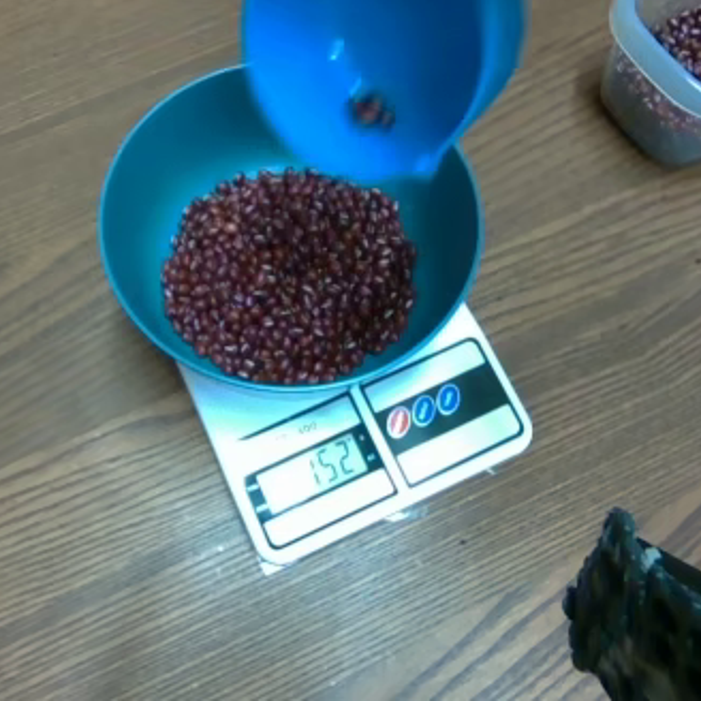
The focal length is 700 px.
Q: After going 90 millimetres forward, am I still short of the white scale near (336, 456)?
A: Yep.
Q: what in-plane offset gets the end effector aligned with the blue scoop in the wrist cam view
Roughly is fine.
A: 38 millimetres right / 64 millimetres up.
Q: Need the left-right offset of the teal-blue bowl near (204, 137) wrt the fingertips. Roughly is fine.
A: 29 millimetres left.
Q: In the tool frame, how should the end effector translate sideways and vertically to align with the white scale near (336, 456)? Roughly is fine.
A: 38 millimetres right / 140 millimetres down.
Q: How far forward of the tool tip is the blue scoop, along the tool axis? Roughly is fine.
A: 161 millimetres.
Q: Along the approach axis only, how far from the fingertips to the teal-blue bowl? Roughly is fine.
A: 289 millimetres.
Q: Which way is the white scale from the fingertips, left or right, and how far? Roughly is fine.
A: 38 millimetres right.
